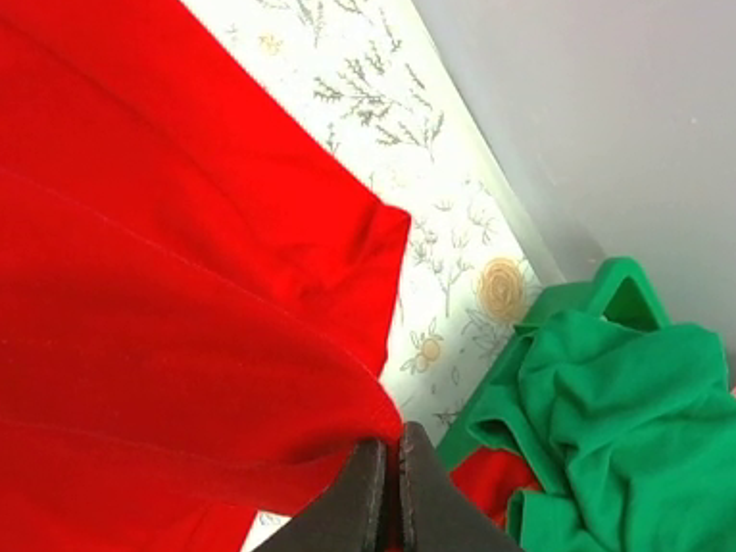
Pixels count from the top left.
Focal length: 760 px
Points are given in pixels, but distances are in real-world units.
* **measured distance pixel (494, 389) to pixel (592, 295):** 8.9 centimetres
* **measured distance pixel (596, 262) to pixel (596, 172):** 6.9 centimetres
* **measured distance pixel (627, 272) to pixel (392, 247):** 14.0 centimetres
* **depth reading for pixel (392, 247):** 38.3 centimetres
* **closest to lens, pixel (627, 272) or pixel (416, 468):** pixel (416, 468)
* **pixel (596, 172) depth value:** 44.0 centimetres
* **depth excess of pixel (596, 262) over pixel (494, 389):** 12.4 centimetres
